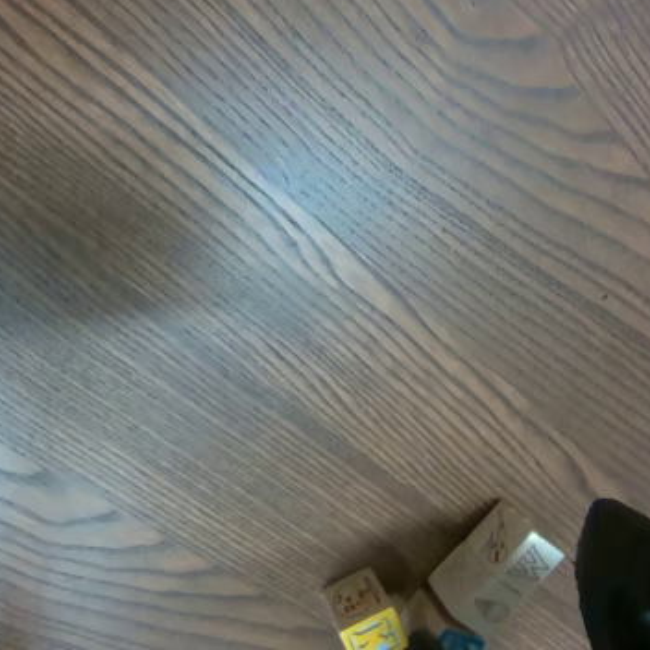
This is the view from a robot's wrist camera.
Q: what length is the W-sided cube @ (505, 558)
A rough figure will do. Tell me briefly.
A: Estimated 6 centimetres.
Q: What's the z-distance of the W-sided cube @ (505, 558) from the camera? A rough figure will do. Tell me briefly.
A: 30 centimetres or so.
